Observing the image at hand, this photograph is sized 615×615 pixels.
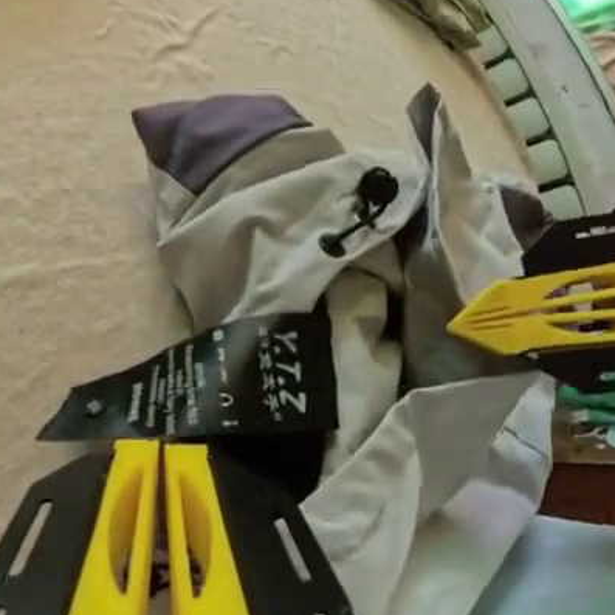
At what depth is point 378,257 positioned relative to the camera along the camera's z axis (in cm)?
22.4

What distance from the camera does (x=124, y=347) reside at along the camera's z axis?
0.694 feet

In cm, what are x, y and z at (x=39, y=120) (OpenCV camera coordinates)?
(-13.9, -11.8, 21.3)

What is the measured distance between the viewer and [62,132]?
0.221m

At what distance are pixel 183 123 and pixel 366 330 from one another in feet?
0.454

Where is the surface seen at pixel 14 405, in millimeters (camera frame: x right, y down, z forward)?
(-132, 39, 164)

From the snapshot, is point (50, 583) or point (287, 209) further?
point (287, 209)

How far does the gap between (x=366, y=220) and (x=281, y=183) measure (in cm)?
4.2

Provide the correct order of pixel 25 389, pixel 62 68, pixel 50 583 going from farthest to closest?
pixel 62 68 > pixel 25 389 > pixel 50 583

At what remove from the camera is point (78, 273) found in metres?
0.205

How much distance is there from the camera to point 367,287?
22.6cm

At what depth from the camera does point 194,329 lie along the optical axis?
0.240 m

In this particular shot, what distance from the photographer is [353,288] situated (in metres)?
0.221

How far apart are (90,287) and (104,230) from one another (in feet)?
0.115

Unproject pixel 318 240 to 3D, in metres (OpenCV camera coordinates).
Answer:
(0.006, -0.030, 0.207)

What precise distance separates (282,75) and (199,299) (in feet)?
0.850

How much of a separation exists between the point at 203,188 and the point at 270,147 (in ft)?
0.123

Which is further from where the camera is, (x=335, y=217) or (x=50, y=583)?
(x=335, y=217)

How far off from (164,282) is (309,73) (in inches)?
11.17

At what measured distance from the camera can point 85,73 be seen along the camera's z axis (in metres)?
0.243

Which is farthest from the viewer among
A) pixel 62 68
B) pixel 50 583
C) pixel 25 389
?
pixel 62 68

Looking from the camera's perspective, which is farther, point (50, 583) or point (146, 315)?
point (146, 315)

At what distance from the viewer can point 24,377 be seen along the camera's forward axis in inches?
6.75
